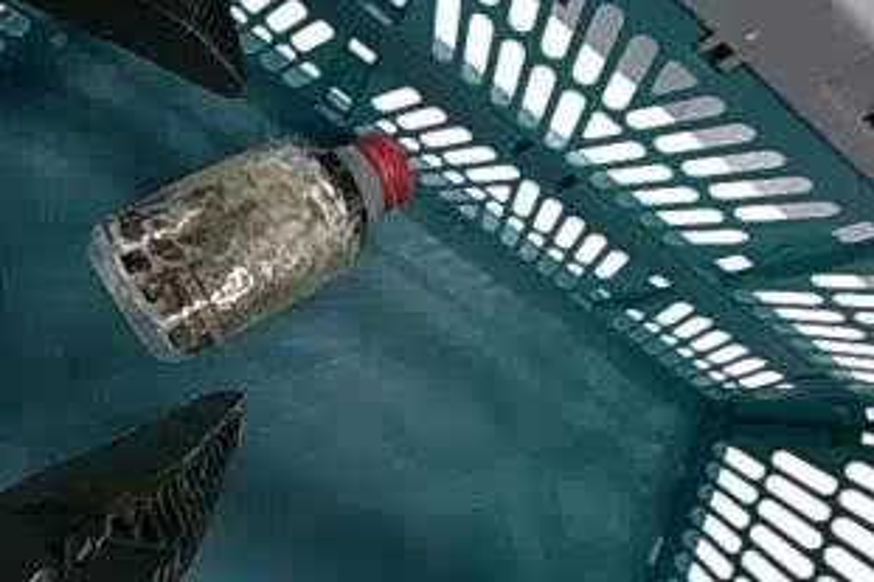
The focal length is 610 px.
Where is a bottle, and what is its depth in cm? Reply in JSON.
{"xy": [217, 251], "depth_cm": 21.7}
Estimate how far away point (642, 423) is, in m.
0.372
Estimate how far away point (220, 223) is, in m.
0.220
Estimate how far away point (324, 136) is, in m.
0.322
